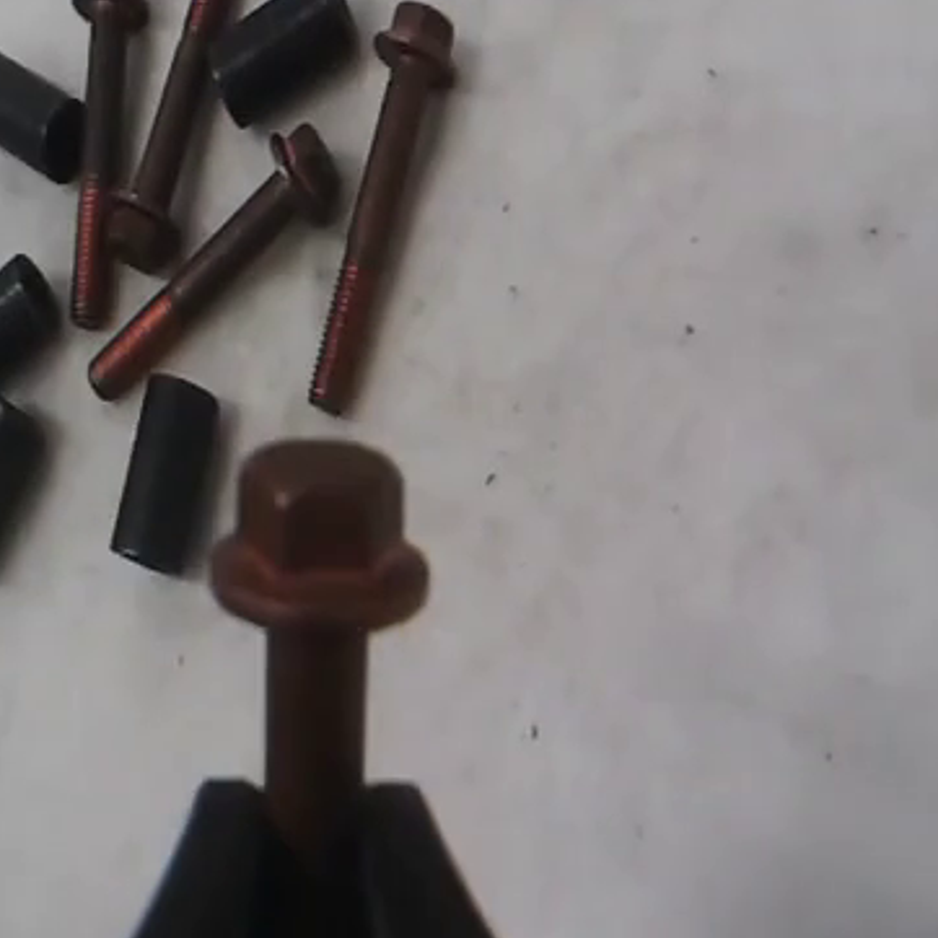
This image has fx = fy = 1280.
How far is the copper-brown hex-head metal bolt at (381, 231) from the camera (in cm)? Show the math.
True size ≈ 8.7 cm
Opposite edges: (348, 408), (425, 6)
Size in pixels = √((425 − 348)² + (408 − 6)²) = 409 px
Depth = focal length × true size / size in pixels = 1280 × 8.7 / 409 = 27.2 cm
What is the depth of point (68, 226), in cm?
31.2
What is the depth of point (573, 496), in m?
0.26
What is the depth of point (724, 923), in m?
0.23
